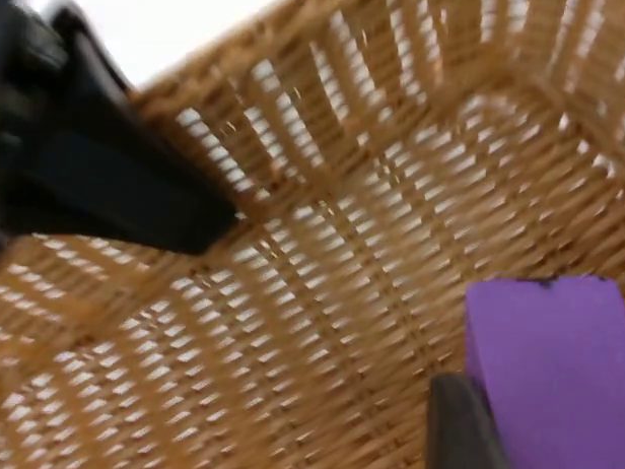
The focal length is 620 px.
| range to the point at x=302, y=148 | 22.1 centimetres. |
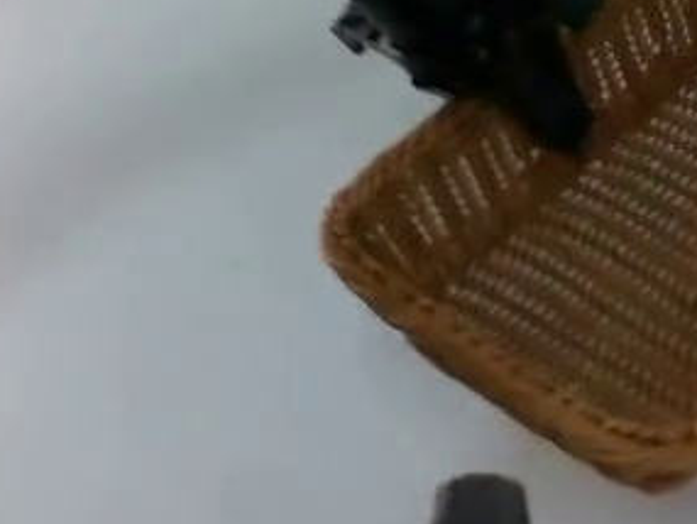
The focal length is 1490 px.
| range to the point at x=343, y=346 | 72.7 centimetres. |
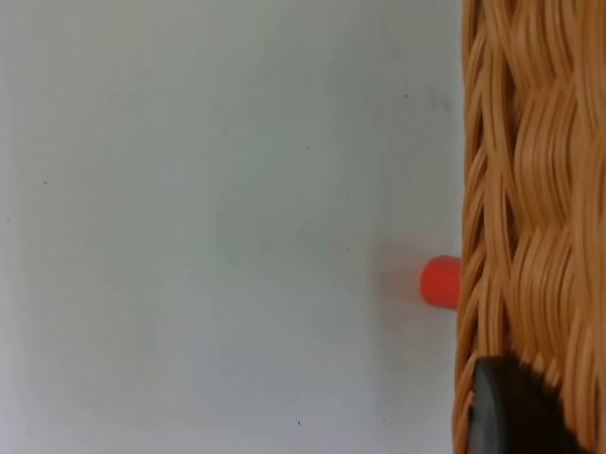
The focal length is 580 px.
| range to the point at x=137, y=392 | 25.3 centimetres. |
